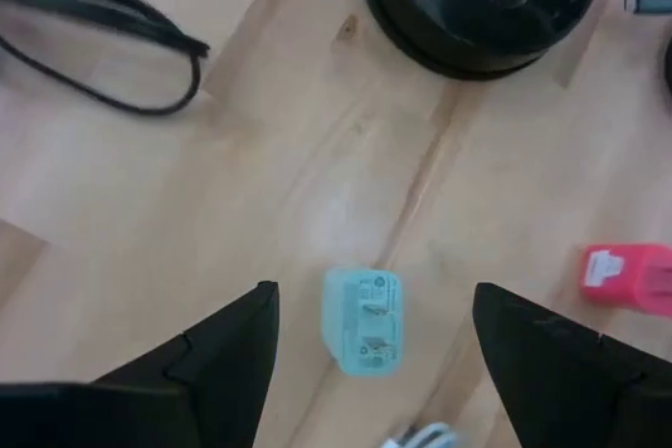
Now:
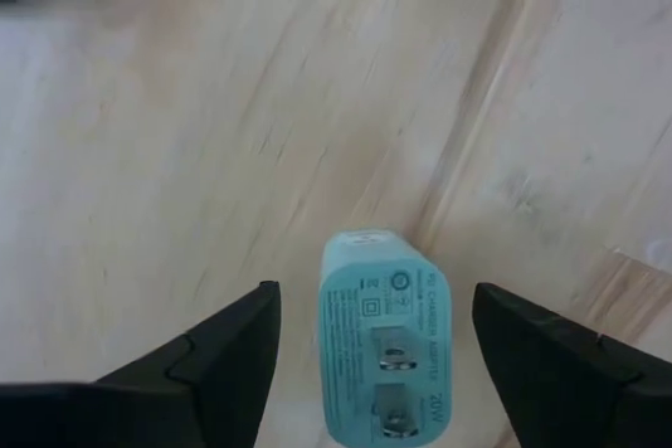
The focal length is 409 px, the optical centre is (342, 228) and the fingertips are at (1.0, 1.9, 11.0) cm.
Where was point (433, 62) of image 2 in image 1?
[392, 175]
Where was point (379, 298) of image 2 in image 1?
[369, 290]
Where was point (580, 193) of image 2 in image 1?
[471, 255]
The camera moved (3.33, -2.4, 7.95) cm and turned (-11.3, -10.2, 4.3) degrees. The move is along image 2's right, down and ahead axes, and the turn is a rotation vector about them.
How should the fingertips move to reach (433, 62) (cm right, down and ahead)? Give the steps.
In image 1: (392, 175)
Lens distortion: small
Without the rotation = (392, 175) rotated by (11.3, 10.2, -4.3) degrees = (465, 79)
Shift in x = 465 - 433 = 32 px
Pixels from centre = 465 - 342 = 123 px
Depth = (focal length * move right - pixels from centre * move ahead) / shift = (409 * 3.33 - 123 * 7.95) / 32 = (1361.97 - 977.85) / 32 = 384.12 / 32 = 12.0 cm
Right of the camera = (x - centre x) * depth / focal length = (433 - 342) * 12.0 / 409 = 2.7 cm
Down from the camera = (y - centre y) * depth / focal length = (62 - 228) * 12.0 / 409 = -4.9 cm
From the fingertips = (right, down, depth) - fingertips = (2.7, -4.9, 12.0) - (1.0, 1.9, 11.0) = (1.7, -6.8, 1.0) cm
Between the fingers? no
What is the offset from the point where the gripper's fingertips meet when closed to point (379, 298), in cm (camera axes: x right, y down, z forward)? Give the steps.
In image 1: (369, 290)
Lens distortion: small
Without the rotation = (369, 290) rotated by (11.3, 10.2, -4.3) degrees = (445, 204)
Shift in y = 204 - 298 = -94 px
Pixels from centre = 204 - 228 = -24 px
Depth = (focal length * move down - pixels from centre * move ahead) / shift = (409 * (-2.4) - (-24) * 7.95) / (-94) = (-981.6 - (-190.8)) / (-94) = -790.8 / (-94) = 8.4 cm
Right of the camera = (x - centre x) * depth / focal length = (379 - 342) * 8.4 / 409 = 0.8 cm
Down from the camera = (y - centre y) * depth / focal length = (298 - 228) * 8.4 / 409 = 1.4 cm
From the fingertips = (right, down, depth) - fingertips = (0.8, 1.4, 8.4) - (1.0, 1.9, 11.0) = (-0.2, -0.5, -2.6) cm
Between the fingers? maybe
